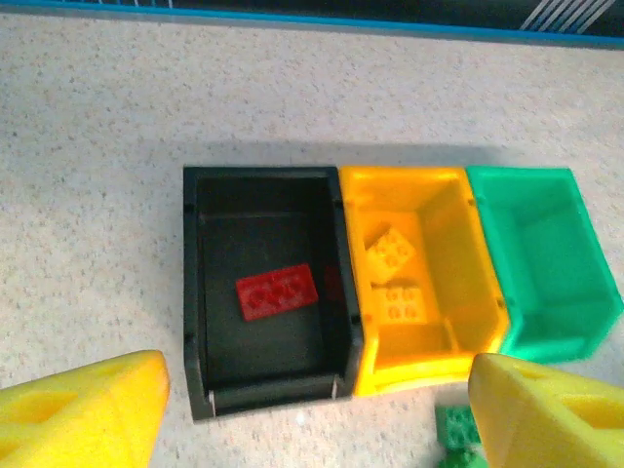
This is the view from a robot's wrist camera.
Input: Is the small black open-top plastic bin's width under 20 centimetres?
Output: Yes
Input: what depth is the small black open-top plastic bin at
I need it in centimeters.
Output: 35.9 centimetres
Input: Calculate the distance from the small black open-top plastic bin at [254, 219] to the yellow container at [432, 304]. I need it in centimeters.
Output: 19.0 centimetres
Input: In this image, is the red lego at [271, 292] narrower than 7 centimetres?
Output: Yes
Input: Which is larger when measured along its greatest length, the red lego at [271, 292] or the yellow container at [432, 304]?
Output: The yellow container
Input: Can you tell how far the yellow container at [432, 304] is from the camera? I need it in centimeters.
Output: 36.8 centimetres
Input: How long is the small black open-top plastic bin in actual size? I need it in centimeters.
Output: 17.9 centimetres
